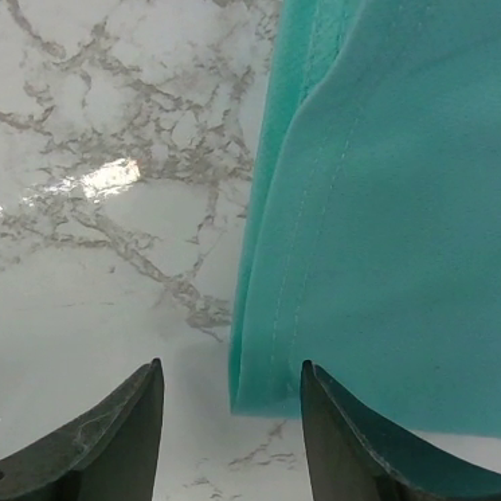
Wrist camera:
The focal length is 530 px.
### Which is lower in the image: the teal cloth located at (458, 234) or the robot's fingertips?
the robot's fingertips

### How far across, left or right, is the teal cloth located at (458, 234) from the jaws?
right 6.4 centimeters

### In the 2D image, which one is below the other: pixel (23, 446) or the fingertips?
pixel (23, 446)

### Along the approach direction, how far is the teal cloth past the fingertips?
3.0 centimeters

